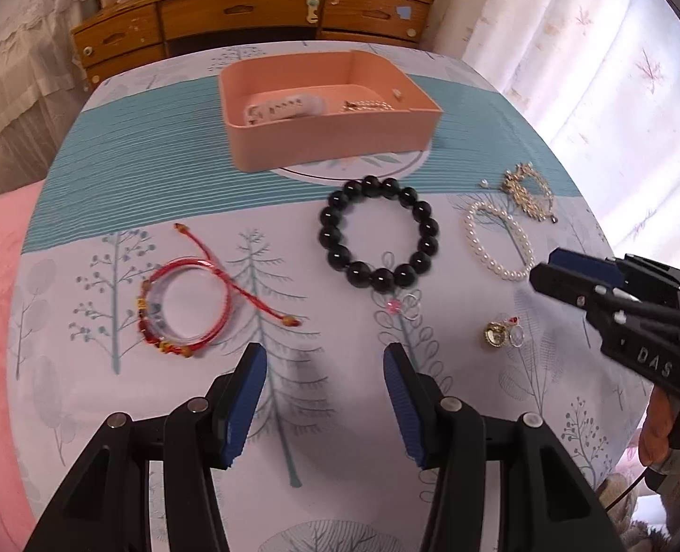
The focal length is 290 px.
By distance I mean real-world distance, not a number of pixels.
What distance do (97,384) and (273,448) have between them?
0.12 meters

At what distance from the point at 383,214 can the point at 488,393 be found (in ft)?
0.48

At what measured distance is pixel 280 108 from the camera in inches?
6.69

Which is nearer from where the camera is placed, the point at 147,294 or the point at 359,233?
the point at 147,294

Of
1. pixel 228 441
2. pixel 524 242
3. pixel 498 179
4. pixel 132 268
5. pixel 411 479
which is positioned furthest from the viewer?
pixel 498 179

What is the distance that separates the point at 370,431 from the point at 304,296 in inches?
3.50

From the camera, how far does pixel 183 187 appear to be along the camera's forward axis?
0.19m

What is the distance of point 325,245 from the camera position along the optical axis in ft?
0.59

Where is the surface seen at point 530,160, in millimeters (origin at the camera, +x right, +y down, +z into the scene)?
(245, -144, 288)

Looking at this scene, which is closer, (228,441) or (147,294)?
(228,441)

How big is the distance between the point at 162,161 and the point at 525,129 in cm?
46.6

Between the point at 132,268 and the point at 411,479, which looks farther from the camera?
the point at 132,268

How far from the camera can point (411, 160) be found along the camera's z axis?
0.789ft

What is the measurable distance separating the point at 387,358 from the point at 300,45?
1.471 feet

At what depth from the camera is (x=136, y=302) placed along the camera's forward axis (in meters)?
0.15

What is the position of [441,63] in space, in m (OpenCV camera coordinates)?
(0.183, -0.369, 0.381)

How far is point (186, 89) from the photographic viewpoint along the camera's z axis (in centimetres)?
25.5

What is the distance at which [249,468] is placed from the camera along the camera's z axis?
126mm

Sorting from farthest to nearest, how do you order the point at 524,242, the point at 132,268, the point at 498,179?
the point at 498,179 > the point at 524,242 > the point at 132,268

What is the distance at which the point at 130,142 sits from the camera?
209 millimetres

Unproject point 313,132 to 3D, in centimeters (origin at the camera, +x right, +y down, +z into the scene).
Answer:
(-1.9, -10.4, 19.2)

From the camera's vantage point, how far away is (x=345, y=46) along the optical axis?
350 millimetres

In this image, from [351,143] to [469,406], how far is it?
20.5 centimetres
